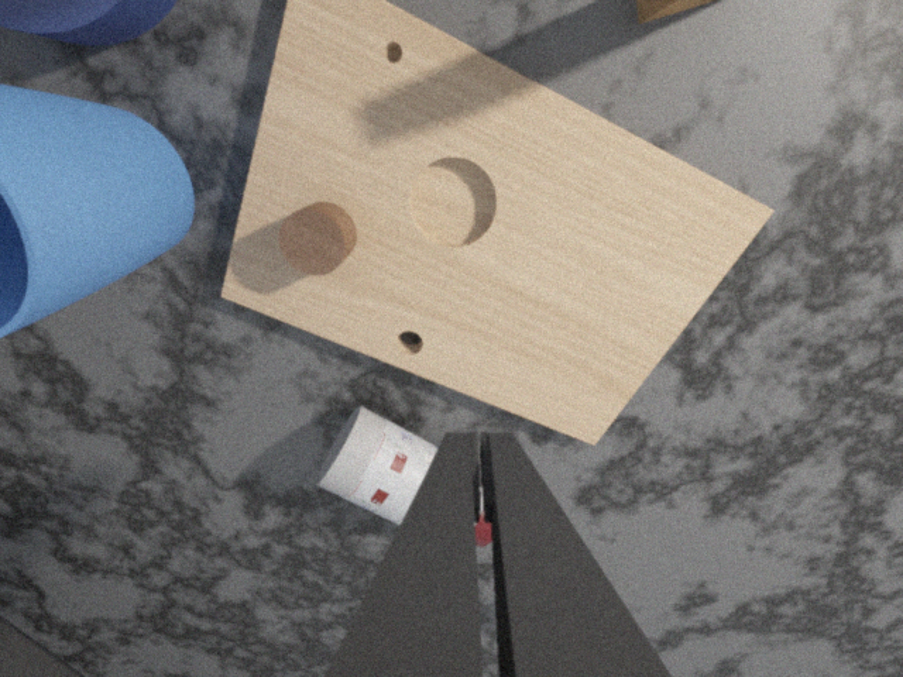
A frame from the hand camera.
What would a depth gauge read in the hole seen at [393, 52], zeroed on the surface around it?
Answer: 0.6 centimetres
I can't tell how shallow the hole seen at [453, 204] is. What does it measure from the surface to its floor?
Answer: 0.7 centimetres
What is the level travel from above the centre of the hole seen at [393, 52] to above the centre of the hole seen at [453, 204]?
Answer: 5.8 centimetres
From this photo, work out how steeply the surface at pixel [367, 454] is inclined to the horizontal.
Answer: 46 deg
